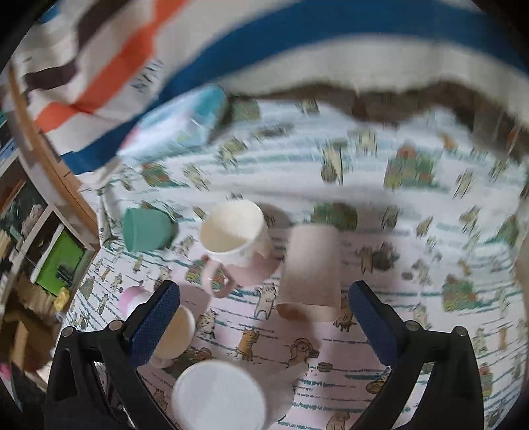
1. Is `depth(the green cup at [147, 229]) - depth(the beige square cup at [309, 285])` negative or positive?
Positive
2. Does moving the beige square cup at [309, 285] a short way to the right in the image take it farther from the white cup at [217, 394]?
Yes
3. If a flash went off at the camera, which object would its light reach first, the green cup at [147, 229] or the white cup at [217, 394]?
The white cup
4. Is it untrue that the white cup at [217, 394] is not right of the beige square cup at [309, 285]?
No
